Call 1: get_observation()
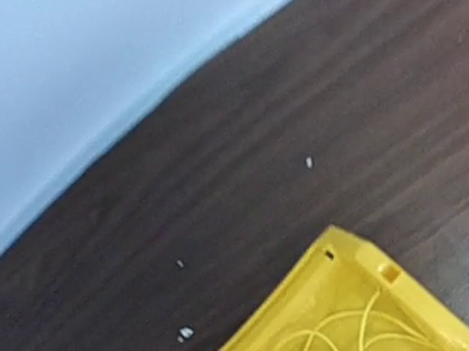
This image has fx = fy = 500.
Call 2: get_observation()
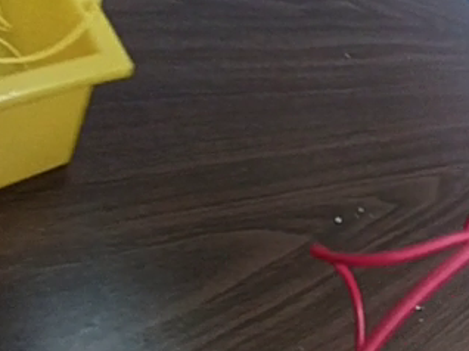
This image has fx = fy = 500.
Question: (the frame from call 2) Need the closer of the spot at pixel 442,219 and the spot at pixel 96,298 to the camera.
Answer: The spot at pixel 96,298.

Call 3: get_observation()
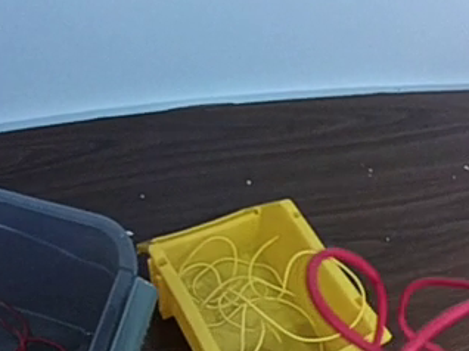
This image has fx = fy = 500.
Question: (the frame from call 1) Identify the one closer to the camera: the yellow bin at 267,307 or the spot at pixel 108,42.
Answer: The yellow bin at 267,307.

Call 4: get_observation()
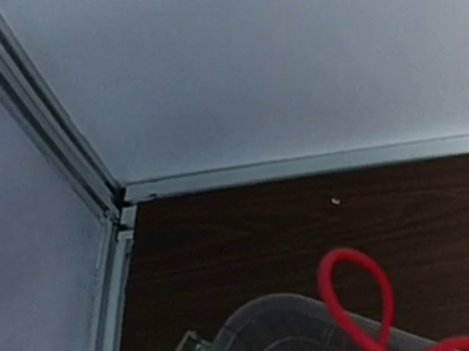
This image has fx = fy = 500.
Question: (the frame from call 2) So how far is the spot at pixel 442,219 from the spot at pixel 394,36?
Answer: About 20.3 cm.

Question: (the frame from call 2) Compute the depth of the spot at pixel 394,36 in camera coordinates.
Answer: About 45.5 cm.

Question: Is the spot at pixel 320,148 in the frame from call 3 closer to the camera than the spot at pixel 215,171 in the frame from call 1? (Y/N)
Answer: N.

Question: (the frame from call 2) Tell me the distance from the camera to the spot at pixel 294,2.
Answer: About 40.1 cm.

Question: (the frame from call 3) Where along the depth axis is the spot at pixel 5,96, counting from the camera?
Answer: About 54.8 cm.

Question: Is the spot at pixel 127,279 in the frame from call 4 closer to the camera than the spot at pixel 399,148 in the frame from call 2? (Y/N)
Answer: N.

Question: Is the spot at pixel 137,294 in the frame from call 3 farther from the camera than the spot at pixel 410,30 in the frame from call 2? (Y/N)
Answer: N.

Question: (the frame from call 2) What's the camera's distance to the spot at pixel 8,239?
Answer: About 20.7 cm.

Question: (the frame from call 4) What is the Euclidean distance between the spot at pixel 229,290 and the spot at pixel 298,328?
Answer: About 16.0 cm.

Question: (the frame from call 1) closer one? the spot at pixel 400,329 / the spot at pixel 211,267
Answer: The spot at pixel 400,329.

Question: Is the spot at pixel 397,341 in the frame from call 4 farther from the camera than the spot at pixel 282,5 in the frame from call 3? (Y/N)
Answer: N.

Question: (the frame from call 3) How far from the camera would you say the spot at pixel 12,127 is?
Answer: About 55.0 cm.

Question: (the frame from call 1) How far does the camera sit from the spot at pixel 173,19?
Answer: About 39.4 cm.

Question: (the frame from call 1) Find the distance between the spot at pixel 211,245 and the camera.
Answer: About 33.4 cm.

